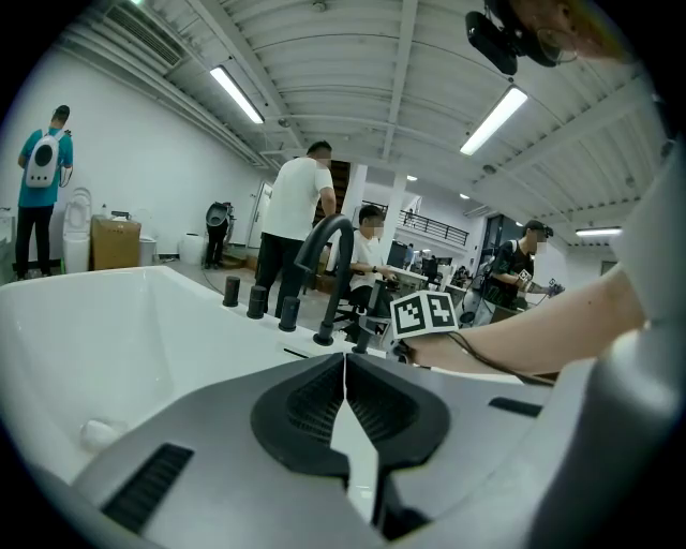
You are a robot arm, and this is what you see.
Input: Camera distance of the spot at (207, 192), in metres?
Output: 2.57 m.
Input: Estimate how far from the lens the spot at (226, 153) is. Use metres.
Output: 2.61 m.
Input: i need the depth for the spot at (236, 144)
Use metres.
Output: 2.47 m.
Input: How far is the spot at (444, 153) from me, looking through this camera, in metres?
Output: 2.12 m.
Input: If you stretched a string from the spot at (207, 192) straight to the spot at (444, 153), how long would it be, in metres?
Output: 4.57 m.
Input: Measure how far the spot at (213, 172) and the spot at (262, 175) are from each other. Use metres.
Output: 1.71 m.
